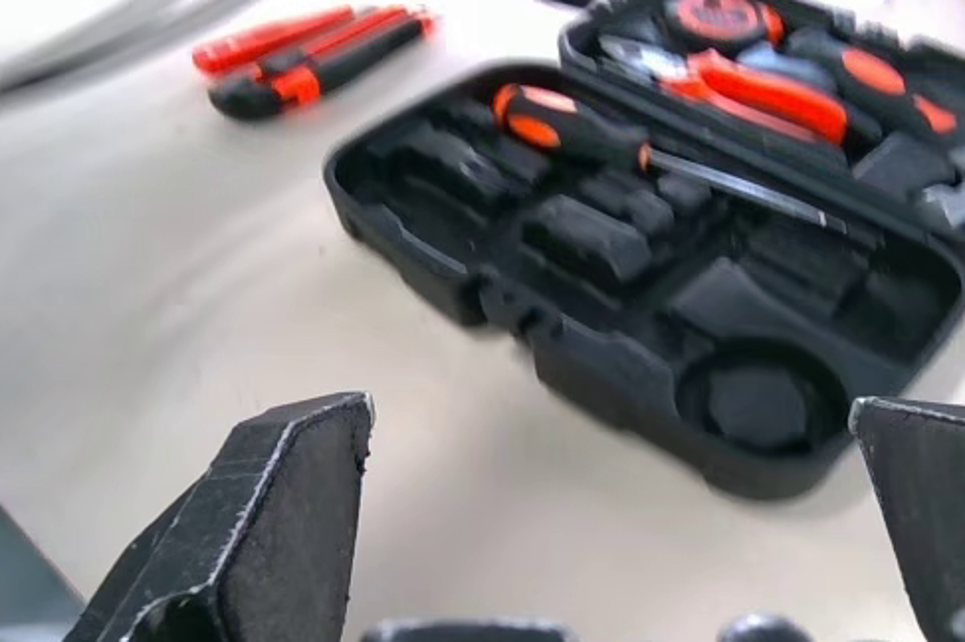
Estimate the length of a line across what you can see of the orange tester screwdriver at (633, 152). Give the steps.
Real size ≈ 16.5 cm
Edge pixels: (494, 99), (827, 227)
Size in pixels = √((827 - 494)² + (227 - 99)²) = 357 px
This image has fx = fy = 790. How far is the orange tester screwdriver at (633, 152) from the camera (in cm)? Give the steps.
Distance from the camera = focal length · real size / size in pixels = 790 · 16.5 / 357 = 36.5 cm
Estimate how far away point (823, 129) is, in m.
0.361
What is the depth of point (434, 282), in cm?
28.9
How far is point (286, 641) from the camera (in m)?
0.069
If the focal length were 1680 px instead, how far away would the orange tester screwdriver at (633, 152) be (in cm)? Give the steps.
Distance from the camera = focal length · real size / size in pixels = 1680 · 16.5 / 357 = 77.6 cm
